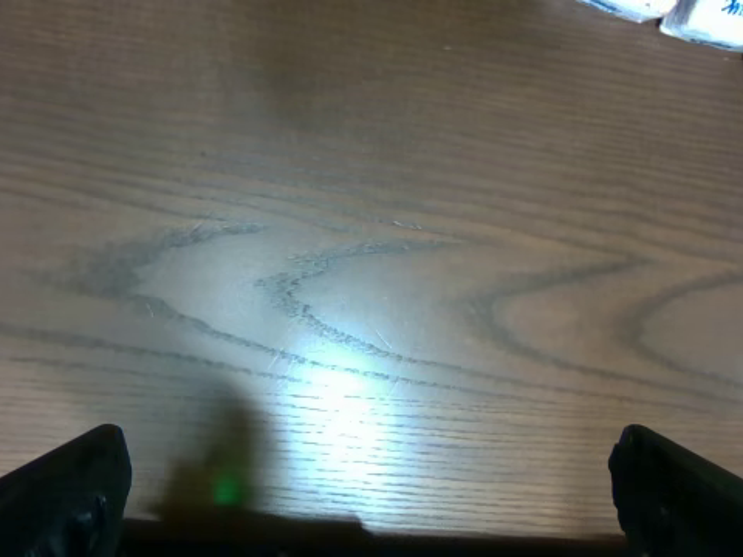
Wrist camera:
[request] Required end-effector translation to the packet at (742, 25)? Measure in centimeters.
[reply] right by 18.1, up by 7.7, forward by 19.7
